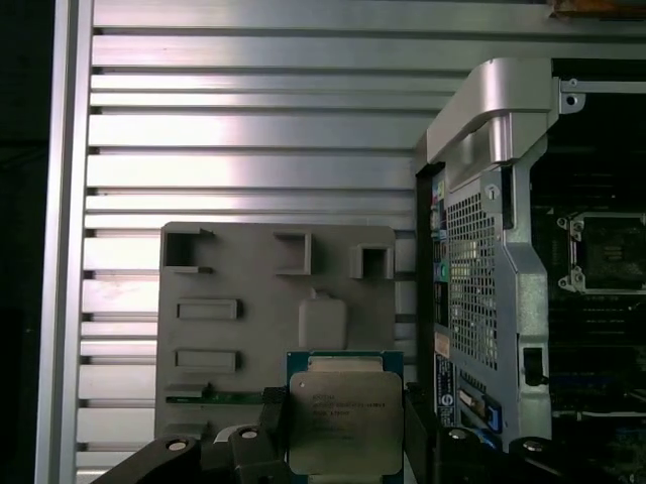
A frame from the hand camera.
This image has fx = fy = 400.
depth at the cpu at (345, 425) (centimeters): 14.9
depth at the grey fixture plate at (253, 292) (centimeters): 37.1
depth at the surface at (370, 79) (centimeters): 39.2
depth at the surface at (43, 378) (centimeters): 37.0
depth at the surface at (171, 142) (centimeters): 38.6
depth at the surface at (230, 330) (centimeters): 36.9
